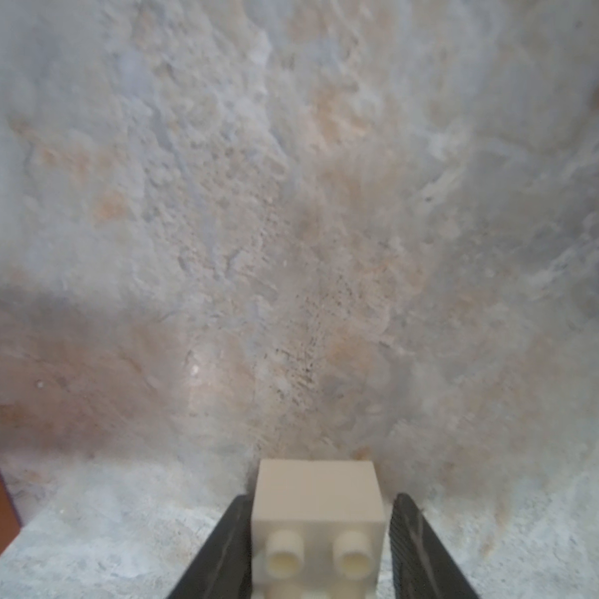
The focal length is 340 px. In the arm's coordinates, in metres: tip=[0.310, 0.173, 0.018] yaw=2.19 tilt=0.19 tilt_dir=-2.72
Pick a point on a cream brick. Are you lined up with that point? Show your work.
Cream brick: pixel (318, 493)
Going straight down, the gripper lands at: (322, 509)
Gap right in the image: about -0.002 m
Gap up in the image: about 0.011 m
Image right, in the arm's axes = (cos(yaw), sin(yaw)) = (cos(2.19), sin(2.19)) = (-0.580, 0.814)
Image up, in the arm's axes = (-sin(yaw), cos(yaw)) = (-0.814, -0.580)
Move = gap right * image right + gap up * image up = -0.002 * (-0.580, 0.814) + 0.011 * (-0.814, -0.580) = (-0.008, -0.008) m
Target = tip + move = (0.310, 0.173) + (-0.008, -0.008) = (0.302, 0.165) m
Length of the move = sqrt((-0.008)^2 + (-0.008)^2) = 0.011 m
Lined up (within 0.02 m)? 0.011 < 0.02, so yes
